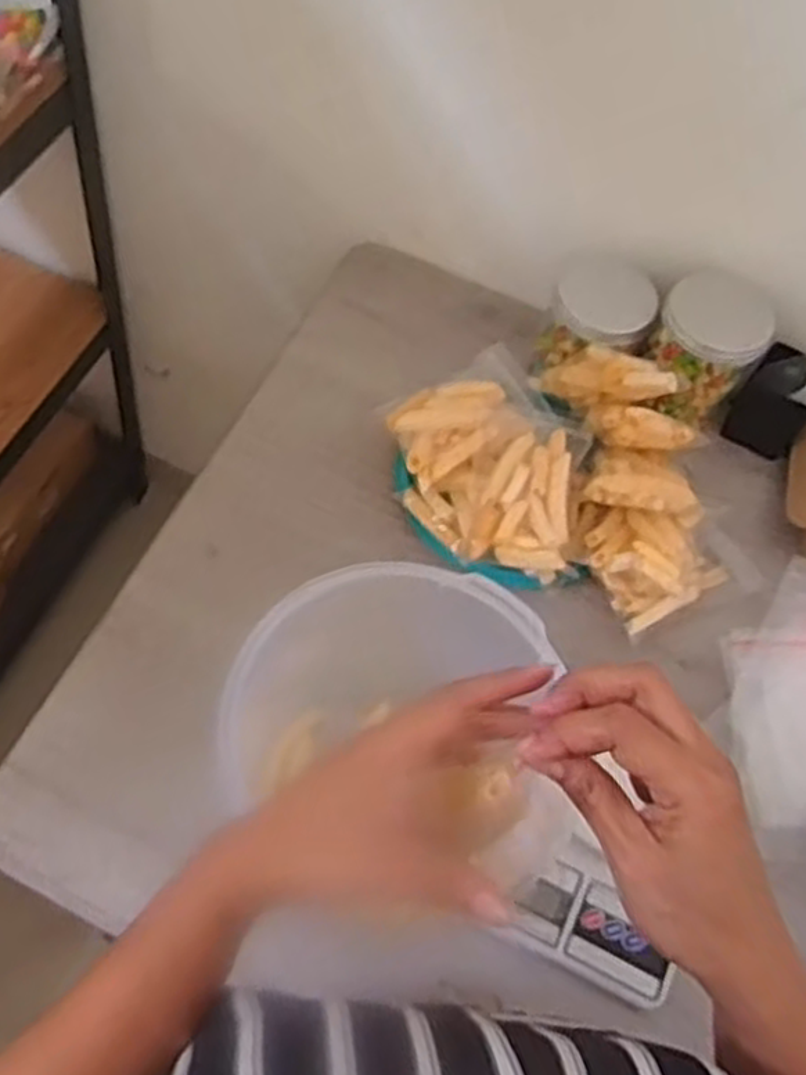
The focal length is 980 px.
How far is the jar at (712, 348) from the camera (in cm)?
86.1
